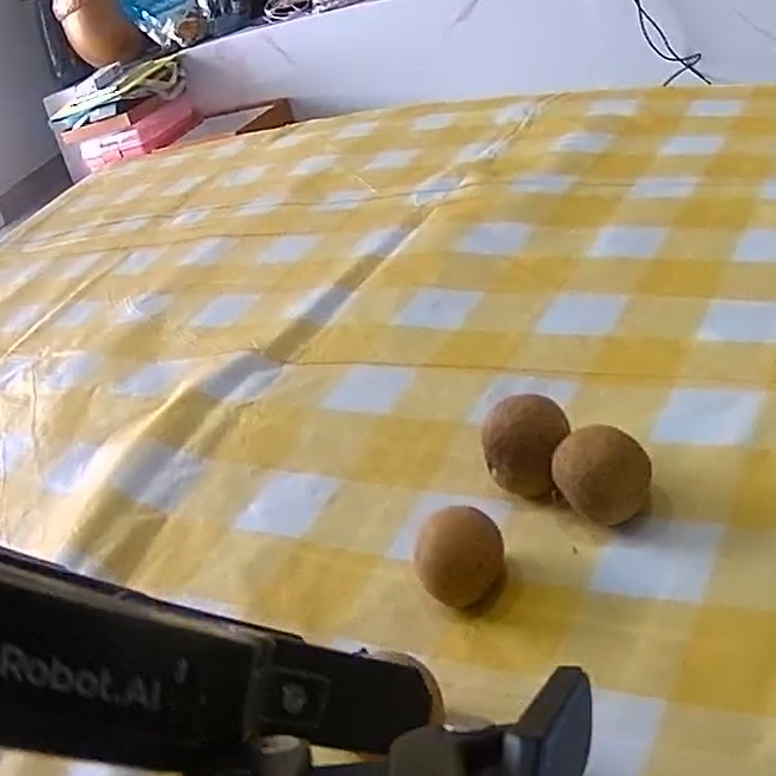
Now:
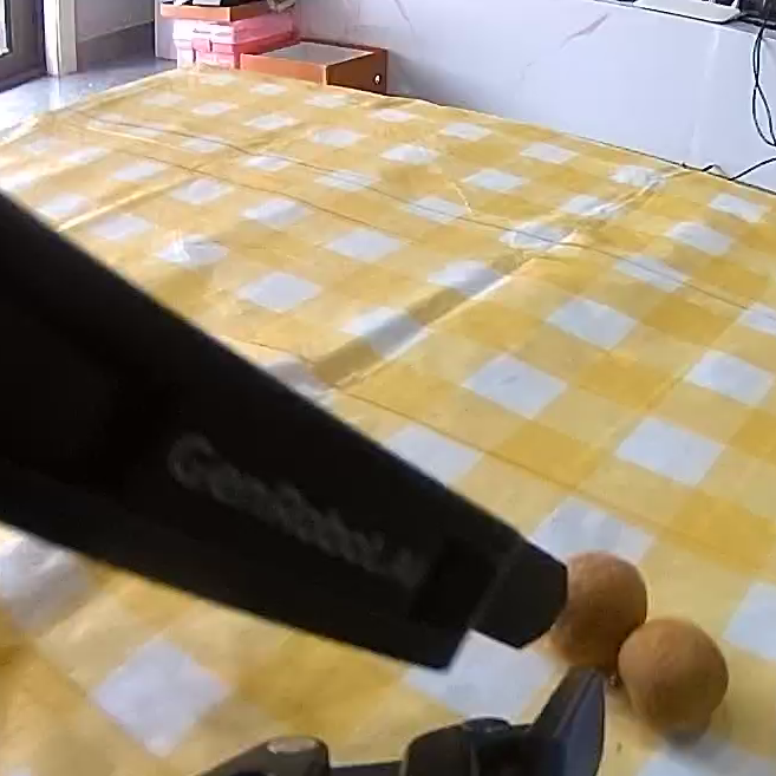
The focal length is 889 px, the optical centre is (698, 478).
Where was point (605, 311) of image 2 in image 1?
[506, 226]
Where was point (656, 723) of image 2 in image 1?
[599, 519]
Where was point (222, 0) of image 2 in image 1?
[117, 108]
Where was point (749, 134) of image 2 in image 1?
[648, 56]
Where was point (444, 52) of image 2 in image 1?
[339, 81]
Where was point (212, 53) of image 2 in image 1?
[123, 159]
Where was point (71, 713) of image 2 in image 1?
hidden
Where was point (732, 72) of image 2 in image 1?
[614, 5]
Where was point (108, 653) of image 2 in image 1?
hidden
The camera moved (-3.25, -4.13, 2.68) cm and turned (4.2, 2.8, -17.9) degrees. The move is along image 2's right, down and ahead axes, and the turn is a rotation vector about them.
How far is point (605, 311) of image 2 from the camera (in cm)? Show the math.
In image 1: (506, 226)
Lens distortion: too large to triangulate
Depth by eye ≈ 36.8 cm
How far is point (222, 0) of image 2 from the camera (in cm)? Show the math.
In image 1: (117, 108)
Lens distortion: too large to triangulate
Depth by eye ≈ 166.4 cm
